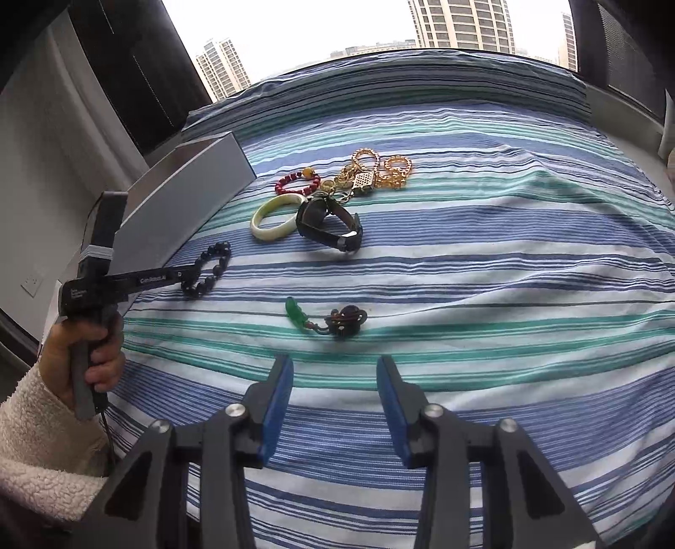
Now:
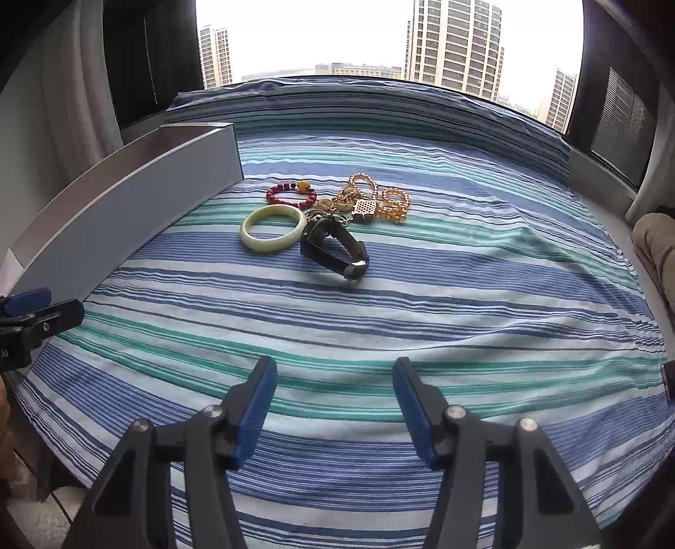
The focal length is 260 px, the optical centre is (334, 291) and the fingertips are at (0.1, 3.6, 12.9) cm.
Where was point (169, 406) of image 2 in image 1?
[191, 385]
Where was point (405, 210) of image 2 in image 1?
[405, 174]
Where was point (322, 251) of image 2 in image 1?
[316, 230]
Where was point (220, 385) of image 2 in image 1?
[230, 363]
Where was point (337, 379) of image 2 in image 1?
[329, 348]
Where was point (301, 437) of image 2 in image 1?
[293, 405]
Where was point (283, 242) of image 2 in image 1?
[286, 227]
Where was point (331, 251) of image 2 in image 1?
[328, 228]
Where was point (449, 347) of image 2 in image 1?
[448, 308]
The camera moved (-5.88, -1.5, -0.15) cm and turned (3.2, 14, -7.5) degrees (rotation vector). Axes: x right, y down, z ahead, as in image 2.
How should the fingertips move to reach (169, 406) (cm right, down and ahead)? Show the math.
Match in image 1: (191, 385)
Lens distortion: noticeable, but triangulation still works here
With the camera's turn undone = (191, 385) rotated by (-3.2, -14, 7.5) degrees = (72, 394)
Disparity in x = 72 - 169 = -97 px
Pixels from centre = 72 - 334 = -262 px
Depth = (focal length · move right - pixels from centre · move ahead) / disparity = (260 · (-5.88) - (-262) · (-0.15)) / (-97) = (-1528.8 - 39.3) / (-97) = -1568.1 / (-97) = 16.2 cm
Right of the camera ≈ -13.2 cm
Down from the camera ≈ 9.3 cm
Offset = (right, down, depth) - fingertips = (-13.2, 9.3, 16.2) - (0.1, 3.6, 12.9) = (-13.3, 5.7, 3.3) cm
Between the fingers? no
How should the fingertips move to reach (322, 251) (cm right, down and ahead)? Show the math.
Match in image 1: (316, 230)
Lens distortion: small
With the camera's turn undone = (316, 230) rotated by (-3.2, -14, 7.5) degrees = (258, 237)
Disparity in x = 258 - 322 = -64 px
Pixels from centre = 258 - 334 = -76 px
Depth = (focal length · move right - pixels from centre · move ahead) / disparity = (260 · (-5.88) - (-76) · (-0.15)) / (-64) = (-1528.8 - 11.4) / (-64) = -1540.2 / (-64) = 24.1 cm
Right of the camera = (x - centre x) · depth / focal length = (322 - 334) · 24.1 / 260 = -1.1 cm
Down from the camera = (y - centre y) · depth / focal length = (251 - 291) · 24.1 / 260 = -3.7 cm
Offset = (right, down, depth) - fingertips = (-1.1, -3.7, 24.1) - (0.1, 3.6, 12.9) = (-1.2, -7.3, 11.2) cm
Between the fingers? no
